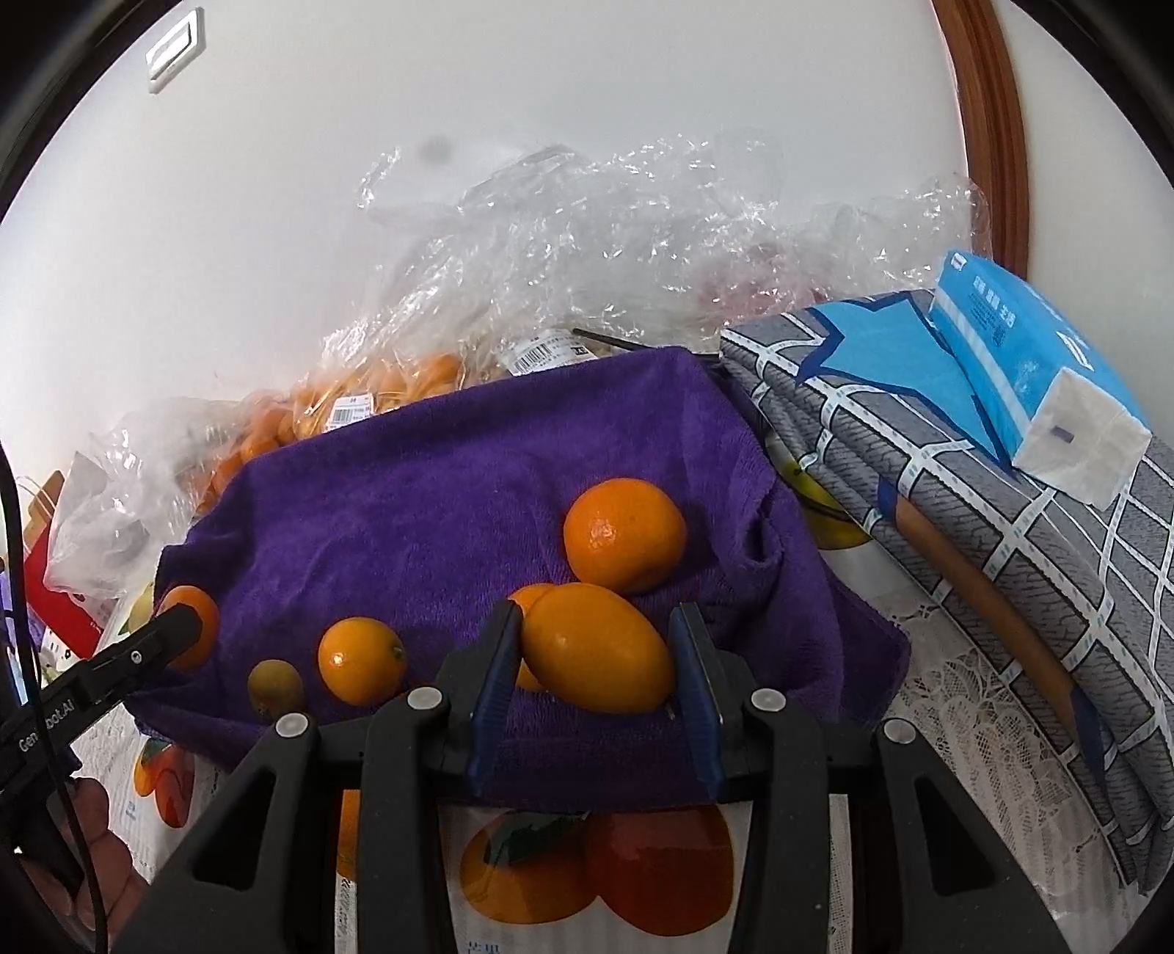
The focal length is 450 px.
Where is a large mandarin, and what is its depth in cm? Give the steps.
Pixel: (624, 534)
Opposite edges: (566, 516), (683, 554)
Apparent size = √((683 − 566)² + (554 − 516)²) = 123 px
Physical size ≈ 4.3 cm
Distance from the camera = focal length × physical size / apparent size = 450 × 4.3 / 123 = 15.7 cm
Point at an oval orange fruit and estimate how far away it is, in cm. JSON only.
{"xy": [599, 648], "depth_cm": 9.9}
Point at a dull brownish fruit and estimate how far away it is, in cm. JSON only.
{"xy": [276, 687], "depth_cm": 13.6}
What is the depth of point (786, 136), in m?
0.271
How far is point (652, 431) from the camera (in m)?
0.227
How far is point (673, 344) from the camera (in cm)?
26.0
